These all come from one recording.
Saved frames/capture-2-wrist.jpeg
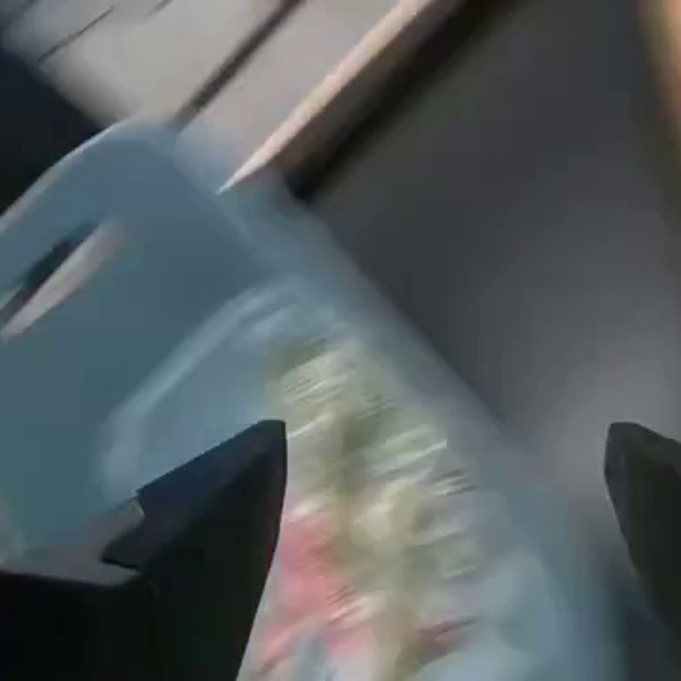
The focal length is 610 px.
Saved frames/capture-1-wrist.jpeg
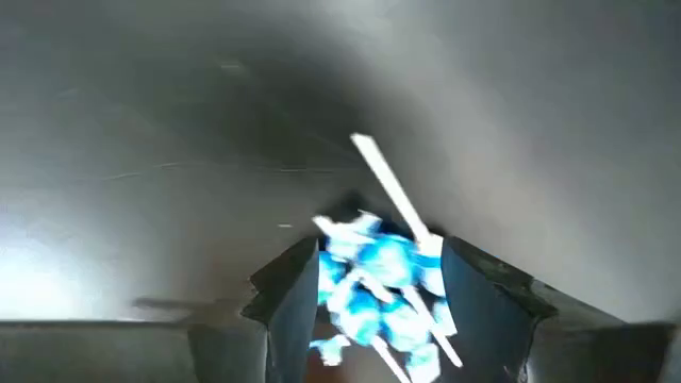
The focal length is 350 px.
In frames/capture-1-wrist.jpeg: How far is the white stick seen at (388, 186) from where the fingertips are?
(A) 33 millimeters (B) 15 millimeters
A
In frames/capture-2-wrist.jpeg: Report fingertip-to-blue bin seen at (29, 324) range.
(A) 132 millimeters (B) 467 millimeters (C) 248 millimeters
C
